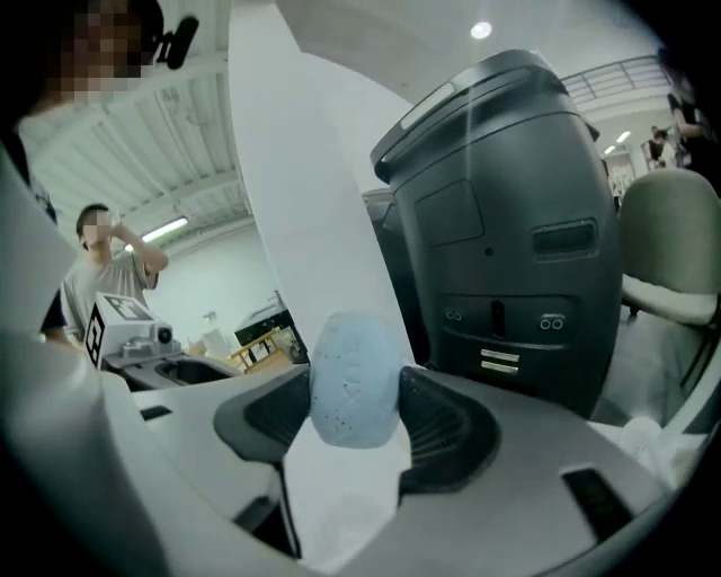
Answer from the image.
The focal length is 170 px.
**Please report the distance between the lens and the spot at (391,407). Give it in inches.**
About 3.4 inches

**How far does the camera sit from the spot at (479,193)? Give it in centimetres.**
About 26.5 centimetres

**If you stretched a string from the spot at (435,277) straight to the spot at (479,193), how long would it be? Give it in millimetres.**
About 236 millimetres

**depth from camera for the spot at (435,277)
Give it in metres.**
About 0.439 metres

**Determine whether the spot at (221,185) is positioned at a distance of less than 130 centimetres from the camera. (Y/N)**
N

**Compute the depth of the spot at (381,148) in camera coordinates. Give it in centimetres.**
About 33.7 centimetres

